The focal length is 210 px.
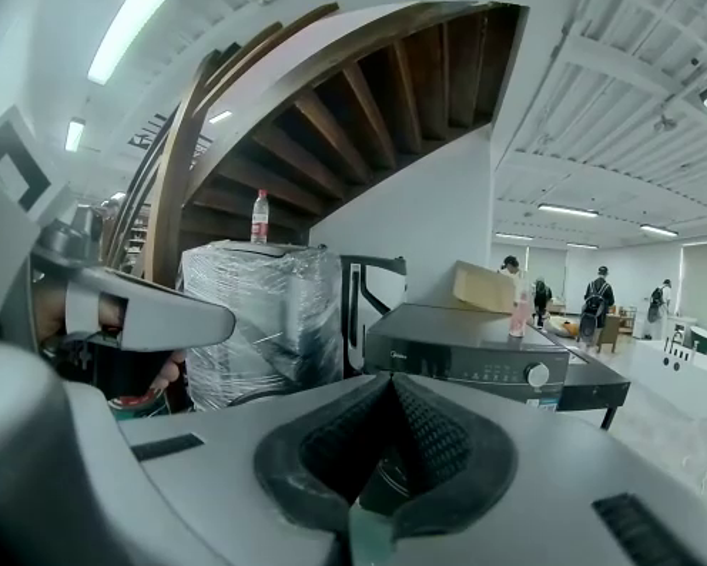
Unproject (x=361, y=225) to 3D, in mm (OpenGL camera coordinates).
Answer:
(67, 544, -2013)

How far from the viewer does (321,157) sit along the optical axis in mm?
1443

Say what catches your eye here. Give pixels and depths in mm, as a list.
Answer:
- panel (481, 342): 522 mm

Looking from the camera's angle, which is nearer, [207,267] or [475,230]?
[207,267]

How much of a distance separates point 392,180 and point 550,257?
14.451ft

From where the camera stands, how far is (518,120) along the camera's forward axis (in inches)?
46.28

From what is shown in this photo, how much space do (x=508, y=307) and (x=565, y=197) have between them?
3448 mm

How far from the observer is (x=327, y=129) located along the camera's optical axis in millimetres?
1107

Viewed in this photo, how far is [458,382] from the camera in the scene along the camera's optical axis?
50.4 centimetres

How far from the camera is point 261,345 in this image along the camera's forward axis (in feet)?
2.498

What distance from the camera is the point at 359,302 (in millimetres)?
1510

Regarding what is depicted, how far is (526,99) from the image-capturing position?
0.925 metres

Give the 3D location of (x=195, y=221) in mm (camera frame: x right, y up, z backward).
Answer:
(-1094, 397, -1325)

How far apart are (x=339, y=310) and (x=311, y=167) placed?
1034 millimetres

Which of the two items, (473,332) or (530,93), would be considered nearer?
(473,332)

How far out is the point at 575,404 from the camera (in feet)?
2.058

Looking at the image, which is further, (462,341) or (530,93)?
(530,93)

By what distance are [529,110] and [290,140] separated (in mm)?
1792
